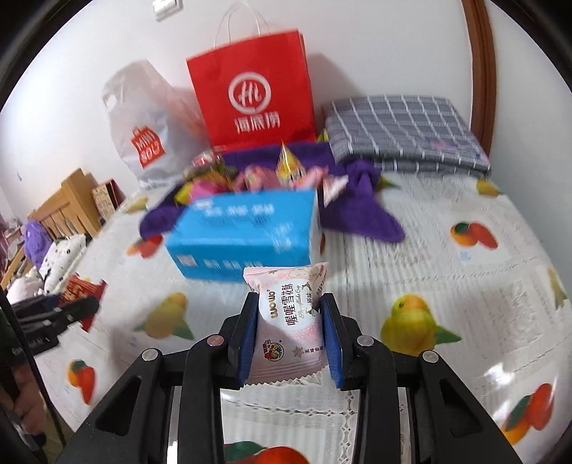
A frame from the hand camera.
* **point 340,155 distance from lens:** 330 mm.
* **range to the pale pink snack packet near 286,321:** 100 mm.
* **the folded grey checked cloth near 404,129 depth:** 362 mm.
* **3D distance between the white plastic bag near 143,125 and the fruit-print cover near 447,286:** 596 mm.
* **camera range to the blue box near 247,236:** 192 mm.
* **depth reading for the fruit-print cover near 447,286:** 179 mm.
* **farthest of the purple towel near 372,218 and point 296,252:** The purple towel near 372,218.
